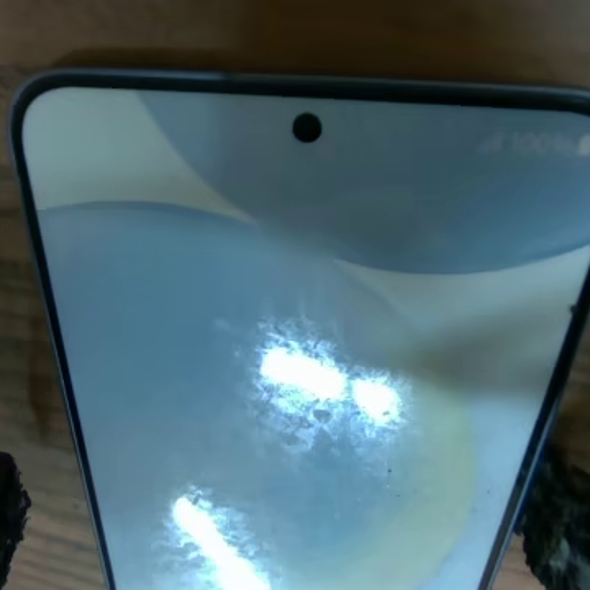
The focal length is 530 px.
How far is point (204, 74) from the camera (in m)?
0.06
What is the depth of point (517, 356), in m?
0.07
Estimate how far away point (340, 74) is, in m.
0.07
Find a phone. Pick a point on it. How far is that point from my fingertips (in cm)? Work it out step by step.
Where the fingertips would meet: pixel (278, 485), depth ≈ 9.5 cm
Phone: pixel (323, 243), depth ≈ 6.7 cm
Forward = object depth - fingertip depth = 6.7 - 9.5 = -2.8 cm
Right of the fingertips ≈ 0.6 cm
Down from the fingertips ≈ -4.0 cm
Total distance = √(forward² + right² + down²) = √((-2.8)² + 0.6² + (-4.0)²) = 4.9 cm
